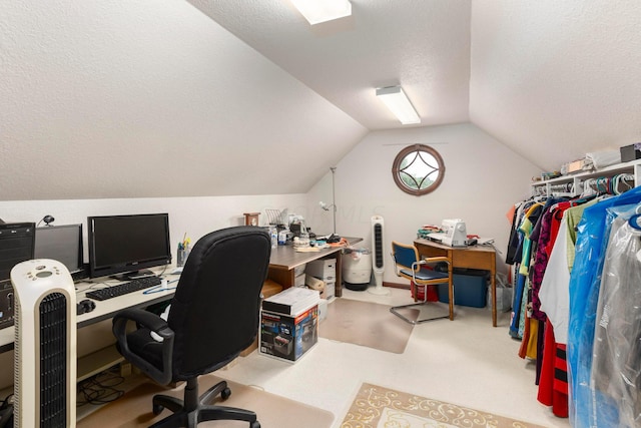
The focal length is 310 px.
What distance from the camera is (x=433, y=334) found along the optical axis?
9.70 feet

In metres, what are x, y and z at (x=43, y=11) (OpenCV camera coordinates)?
(-1.08, -0.79, 1.20)

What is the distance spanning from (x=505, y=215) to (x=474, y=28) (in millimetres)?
2806

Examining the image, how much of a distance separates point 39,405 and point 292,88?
2415 millimetres

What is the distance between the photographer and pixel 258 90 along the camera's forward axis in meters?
2.34

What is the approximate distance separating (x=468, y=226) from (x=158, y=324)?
3.85m

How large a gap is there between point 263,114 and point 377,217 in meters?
2.29

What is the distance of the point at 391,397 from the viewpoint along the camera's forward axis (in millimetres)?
2014

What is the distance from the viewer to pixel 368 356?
100 inches

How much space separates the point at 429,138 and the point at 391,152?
21.5 inches

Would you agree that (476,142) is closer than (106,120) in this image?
No

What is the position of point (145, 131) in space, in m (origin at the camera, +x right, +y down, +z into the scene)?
(-1.13, -0.53, 1.99)

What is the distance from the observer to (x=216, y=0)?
1.50 m

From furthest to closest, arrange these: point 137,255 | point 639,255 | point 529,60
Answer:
point 137,255 → point 529,60 → point 639,255

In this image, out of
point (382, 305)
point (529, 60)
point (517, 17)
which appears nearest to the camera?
point (517, 17)

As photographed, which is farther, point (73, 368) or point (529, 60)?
point (529, 60)

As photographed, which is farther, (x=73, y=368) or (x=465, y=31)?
(x=465, y=31)

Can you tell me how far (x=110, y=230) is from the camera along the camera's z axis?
2.13m

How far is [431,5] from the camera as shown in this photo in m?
1.59

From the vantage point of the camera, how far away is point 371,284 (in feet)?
15.0

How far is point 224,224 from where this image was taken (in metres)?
3.39

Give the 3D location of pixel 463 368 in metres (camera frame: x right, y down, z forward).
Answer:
(1.10, 1.19, 2.37)

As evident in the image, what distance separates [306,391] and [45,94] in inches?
87.9
